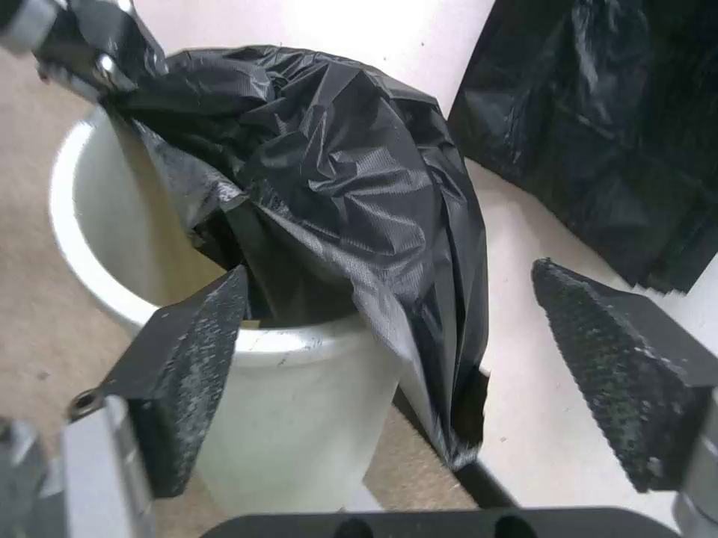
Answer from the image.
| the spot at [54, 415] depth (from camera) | 18.9 inches |
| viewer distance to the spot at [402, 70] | 23.4 inches |
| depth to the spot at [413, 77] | 23.0 inches |
